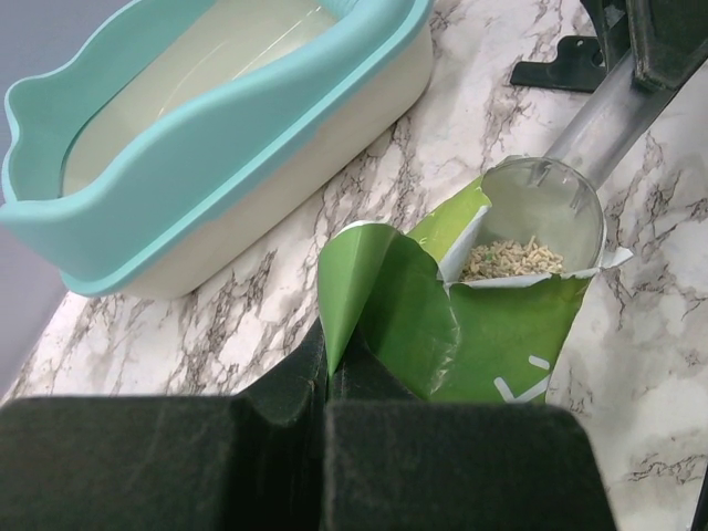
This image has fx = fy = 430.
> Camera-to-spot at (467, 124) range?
The depth is 41.0 centimeters.
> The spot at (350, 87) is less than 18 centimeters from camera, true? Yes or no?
no
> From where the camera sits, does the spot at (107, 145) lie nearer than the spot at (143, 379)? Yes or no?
no
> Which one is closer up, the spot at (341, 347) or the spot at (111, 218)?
The closer one is the spot at (341, 347).
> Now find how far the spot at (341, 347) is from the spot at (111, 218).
Roughly 34.4 centimeters in a straight line.
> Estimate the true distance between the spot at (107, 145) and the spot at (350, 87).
Just about 40.1 centimeters.
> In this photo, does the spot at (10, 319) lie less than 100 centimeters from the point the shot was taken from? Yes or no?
yes
